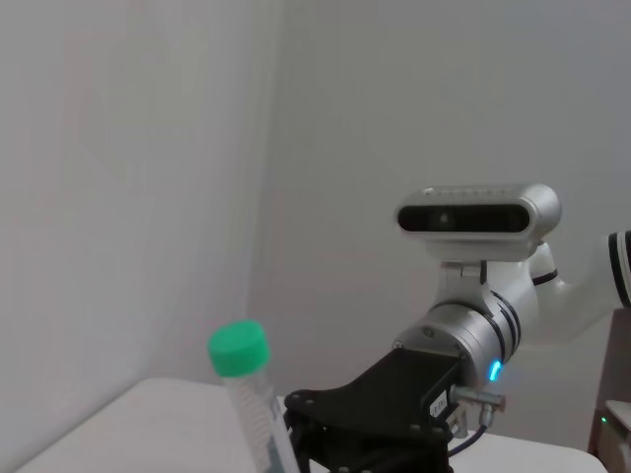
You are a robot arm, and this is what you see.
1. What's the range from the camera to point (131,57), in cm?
Around 60 centimeters.
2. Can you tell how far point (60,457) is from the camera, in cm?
Depth: 57 centimeters.
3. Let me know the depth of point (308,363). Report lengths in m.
0.96 meters.
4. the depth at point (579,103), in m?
About 0.80 meters.
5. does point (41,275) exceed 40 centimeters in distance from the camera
yes
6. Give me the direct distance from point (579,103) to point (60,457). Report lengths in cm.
Estimated: 74 centimeters.
